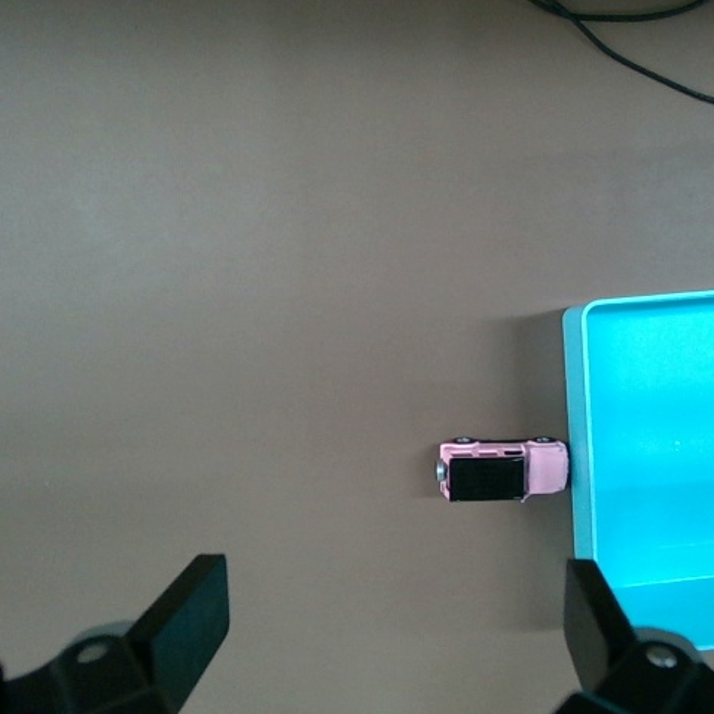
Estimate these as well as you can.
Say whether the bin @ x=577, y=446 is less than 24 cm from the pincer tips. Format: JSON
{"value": false}
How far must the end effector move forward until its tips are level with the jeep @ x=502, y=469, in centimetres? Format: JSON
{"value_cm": 36.6}
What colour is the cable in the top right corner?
The cable is black.
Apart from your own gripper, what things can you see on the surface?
A toy vehicle, an open container and a cable.
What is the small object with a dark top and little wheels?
It is a toy car.
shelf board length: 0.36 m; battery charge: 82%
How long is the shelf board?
0.36 m
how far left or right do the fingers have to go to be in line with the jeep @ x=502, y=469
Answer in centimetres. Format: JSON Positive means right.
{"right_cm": 7.3}
